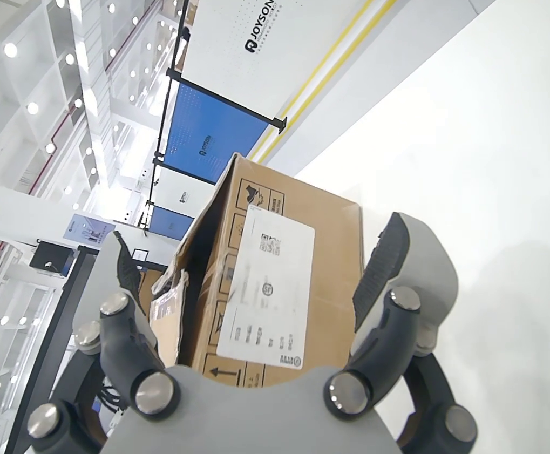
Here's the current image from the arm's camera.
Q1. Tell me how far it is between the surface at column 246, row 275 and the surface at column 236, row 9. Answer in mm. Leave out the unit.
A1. 2129

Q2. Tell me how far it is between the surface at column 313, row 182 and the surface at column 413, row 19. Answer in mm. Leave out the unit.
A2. 1429

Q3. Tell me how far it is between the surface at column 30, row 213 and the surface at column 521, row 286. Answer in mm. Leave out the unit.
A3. 4198

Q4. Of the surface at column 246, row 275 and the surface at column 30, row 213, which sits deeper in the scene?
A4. surface at column 30, row 213

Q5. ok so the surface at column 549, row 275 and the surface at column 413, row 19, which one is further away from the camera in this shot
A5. surface at column 413, row 19

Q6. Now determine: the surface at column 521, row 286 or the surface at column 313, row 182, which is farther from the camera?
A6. surface at column 313, row 182

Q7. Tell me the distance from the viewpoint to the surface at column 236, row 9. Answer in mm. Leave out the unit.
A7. 1668

